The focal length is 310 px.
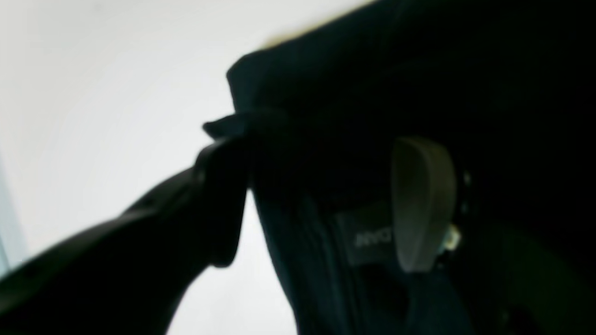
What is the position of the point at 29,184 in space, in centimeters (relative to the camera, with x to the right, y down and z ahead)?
(-22.2, 1.4, 27.7)

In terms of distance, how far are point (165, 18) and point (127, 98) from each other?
0.181 feet

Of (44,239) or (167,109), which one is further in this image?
(44,239)

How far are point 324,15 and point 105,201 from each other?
7.85 inches

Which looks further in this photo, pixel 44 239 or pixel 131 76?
pixel 44 239

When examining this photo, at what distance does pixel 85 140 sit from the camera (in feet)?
0.730

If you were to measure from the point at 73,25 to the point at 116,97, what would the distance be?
0.048m

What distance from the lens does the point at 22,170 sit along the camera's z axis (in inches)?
10.84

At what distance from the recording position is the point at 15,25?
22.2 cm

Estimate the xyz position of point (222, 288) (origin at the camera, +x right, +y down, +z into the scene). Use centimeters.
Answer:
(-4.7, 7.5, 19.7)

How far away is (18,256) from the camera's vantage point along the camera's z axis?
330 millimetres

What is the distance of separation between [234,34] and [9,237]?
337 millimetres

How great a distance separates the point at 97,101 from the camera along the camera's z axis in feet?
0.671

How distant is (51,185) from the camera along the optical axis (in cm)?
26.1

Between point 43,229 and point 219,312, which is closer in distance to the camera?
point 219,312

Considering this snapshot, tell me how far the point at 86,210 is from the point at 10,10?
0.463ft

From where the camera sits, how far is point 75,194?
248mm

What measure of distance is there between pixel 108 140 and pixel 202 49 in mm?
100

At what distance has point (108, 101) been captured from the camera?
0.654 ft

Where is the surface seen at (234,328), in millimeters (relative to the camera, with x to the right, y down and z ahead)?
(-41, 105, 203)

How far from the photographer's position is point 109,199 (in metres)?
0.229
